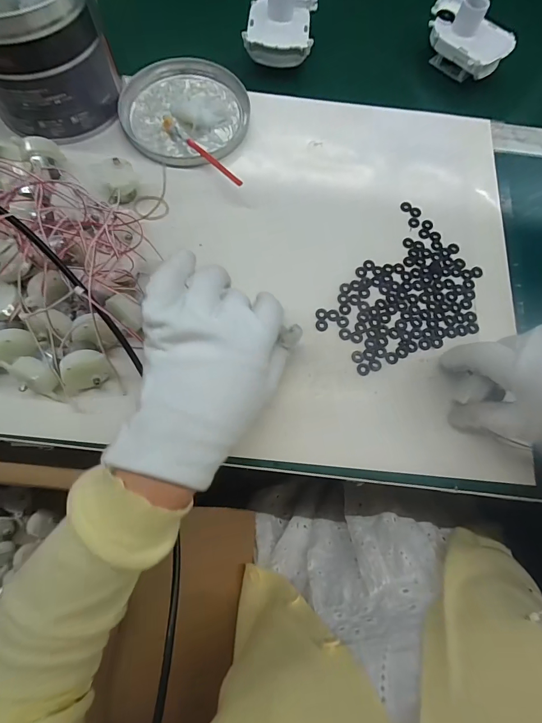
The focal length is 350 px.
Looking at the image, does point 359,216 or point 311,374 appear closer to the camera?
point 311,374

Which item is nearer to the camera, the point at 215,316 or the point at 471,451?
the point at 215,316

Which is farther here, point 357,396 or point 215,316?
point 357,396

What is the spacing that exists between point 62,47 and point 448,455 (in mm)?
469

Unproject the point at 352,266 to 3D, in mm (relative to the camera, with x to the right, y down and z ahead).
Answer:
(75, -87, 320)

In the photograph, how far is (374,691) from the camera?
0.639 ft

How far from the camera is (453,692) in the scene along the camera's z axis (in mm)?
180

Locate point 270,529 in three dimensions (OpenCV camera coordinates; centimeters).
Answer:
(0.0, 18.7, 38.7)

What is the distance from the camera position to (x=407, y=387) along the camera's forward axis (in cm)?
28.9

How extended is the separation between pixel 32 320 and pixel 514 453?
1.260ft

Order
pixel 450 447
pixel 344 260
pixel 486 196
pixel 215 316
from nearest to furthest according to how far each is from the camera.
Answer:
1. pixel 215 316
2. pixel 450 447
3. pixel 344 260
4. pixel 486 196

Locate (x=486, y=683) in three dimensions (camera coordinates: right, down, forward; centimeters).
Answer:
(11.1, 16.5, 17.8)

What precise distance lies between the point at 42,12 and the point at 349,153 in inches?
11.27

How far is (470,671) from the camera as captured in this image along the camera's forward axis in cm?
18.6

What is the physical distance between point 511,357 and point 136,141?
38.3 centimetres

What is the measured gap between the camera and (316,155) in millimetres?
358

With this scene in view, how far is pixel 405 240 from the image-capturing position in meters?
0.33

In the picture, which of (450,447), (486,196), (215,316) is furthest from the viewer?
(486,196)

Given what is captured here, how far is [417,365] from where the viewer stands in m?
0.30

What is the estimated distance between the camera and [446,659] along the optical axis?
19.6 cm

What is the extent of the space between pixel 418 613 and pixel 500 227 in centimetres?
34.5

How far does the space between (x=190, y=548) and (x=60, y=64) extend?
49.8cm

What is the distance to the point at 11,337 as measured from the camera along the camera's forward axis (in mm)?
260
